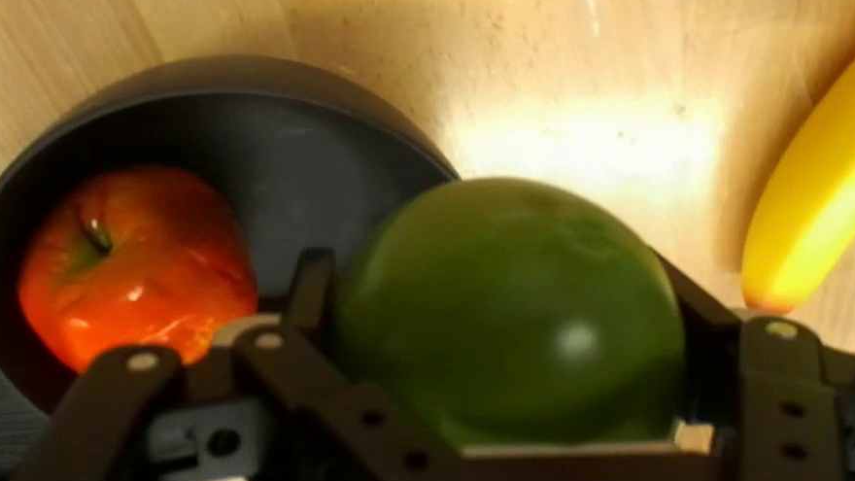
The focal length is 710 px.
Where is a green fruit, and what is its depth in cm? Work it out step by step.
Position in the image: (514, 329)
Edge pixels: (334, 319), (677, 304)
Size in the image = √((677 − 334)² + (319 − 304)²) = 343 px
True size ≈ 6.3 cm
Depth = focal length × true size ÷ size in the image = 710 × 6.3 ÷ 343 = 13.0 cm
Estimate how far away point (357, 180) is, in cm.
27.2
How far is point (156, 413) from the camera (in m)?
0.104
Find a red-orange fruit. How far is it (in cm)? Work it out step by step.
Position in the image: (139, 266)
Edge pixels: (16, 279), (247, 255)
Size in the image = √((247 − 16)² + (279 − 255)²) = 232 px
True size ≈ 7.3 cm
Depth = focal length × true size ÷ size in the image = 710 × 7.3 ÷ 232 = 22.3 cm
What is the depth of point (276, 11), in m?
0.232
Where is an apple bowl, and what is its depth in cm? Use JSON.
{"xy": [251, 75], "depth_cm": 19.0}
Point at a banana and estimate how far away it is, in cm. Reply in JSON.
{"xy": [853, 160], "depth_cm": 25.1}
